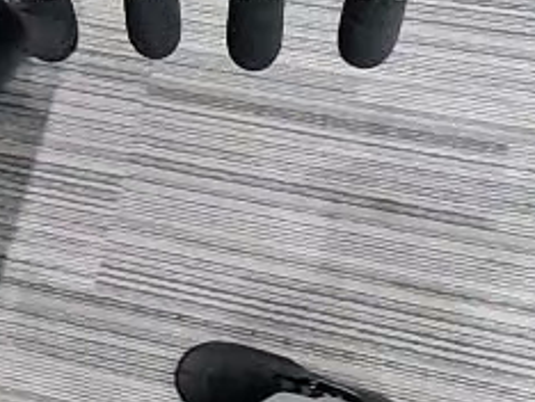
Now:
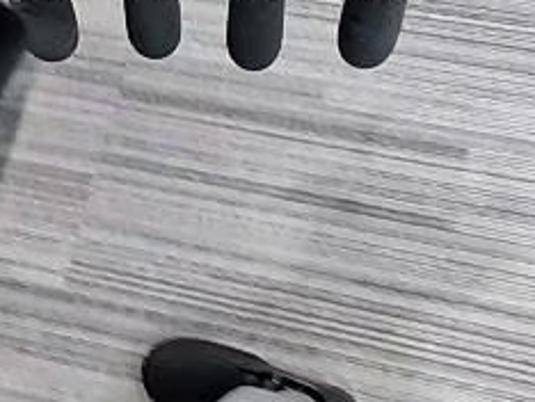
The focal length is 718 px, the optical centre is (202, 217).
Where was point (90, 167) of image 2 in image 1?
[118, 168]
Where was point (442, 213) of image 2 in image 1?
[482, 212]
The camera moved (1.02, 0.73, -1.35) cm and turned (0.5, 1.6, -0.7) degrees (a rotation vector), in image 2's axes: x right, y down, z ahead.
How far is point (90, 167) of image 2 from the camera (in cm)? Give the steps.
Match in image 1: (118, 168)
Lens distortion: small
With the camera's turn undone = (118, 168) rotated by (-0.5, -1.6, 0.7) degrees = (98, 173)
Shift in x = 98 - 90 = 8 px, too small to triangulate
Estimated depth ~ 65.7 cm
